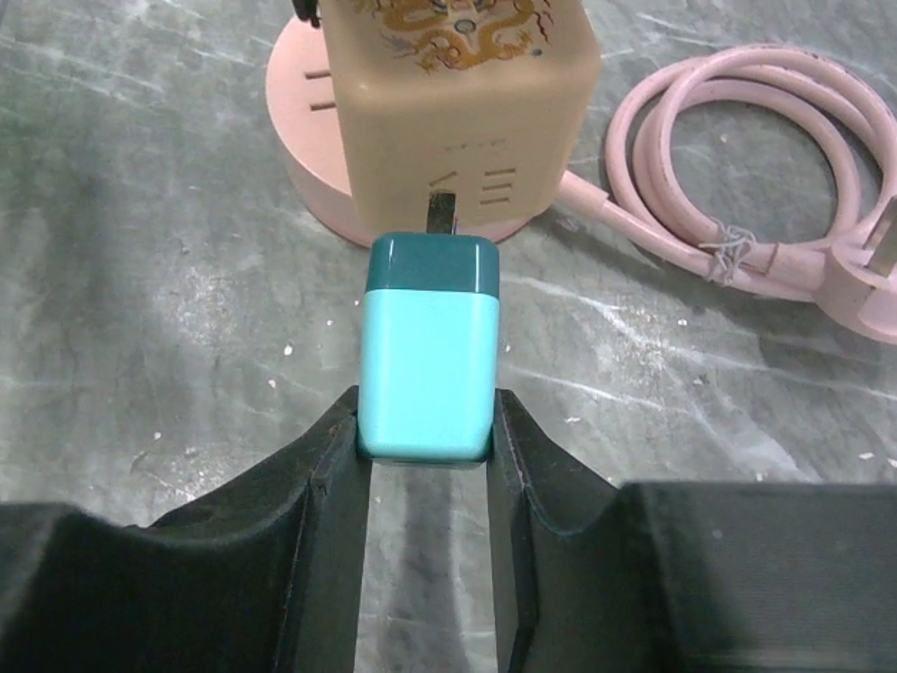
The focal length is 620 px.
Q: Any idea how wide the teal plug is in cm? Format: JSON
A: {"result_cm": 2.6}
Q: What's the span of the teal plug along its longest direction in cm? Format: JSON
A: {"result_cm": 4.5}
